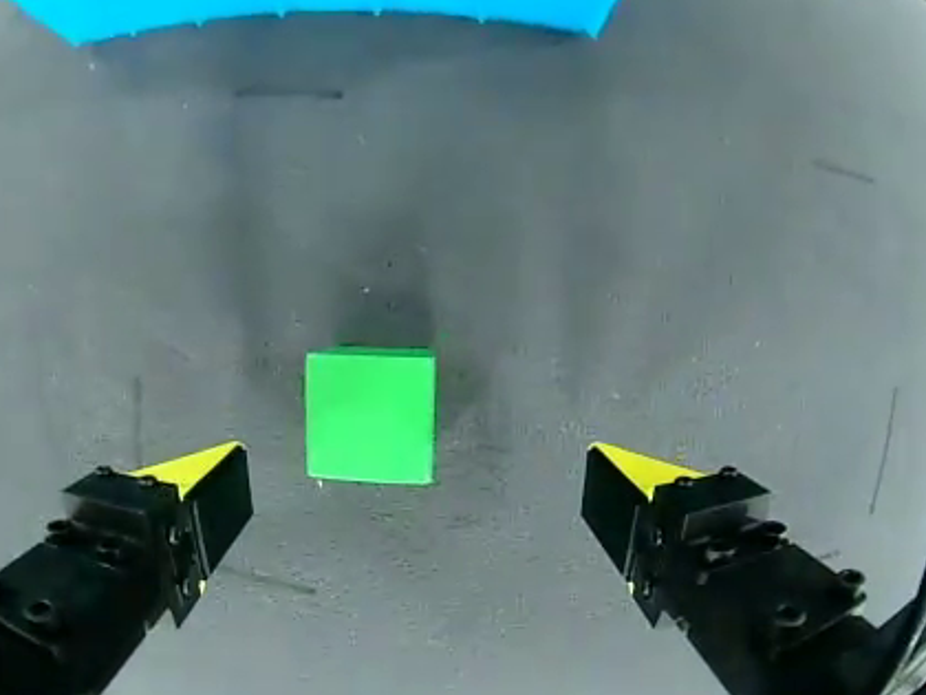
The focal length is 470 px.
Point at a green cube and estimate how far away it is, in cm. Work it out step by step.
Position in the image: (367, 396)
Edges: (307, 417), (433, 417)
Apparent size = 433 - 307 = 126 px
Real size: about 2.7 cm
Depth = focal length * real size / apparent size = 470 * 2.7 / 126 = 10.1 cm
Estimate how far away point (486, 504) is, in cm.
12.2
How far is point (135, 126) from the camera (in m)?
0.133
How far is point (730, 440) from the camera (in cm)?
12.0
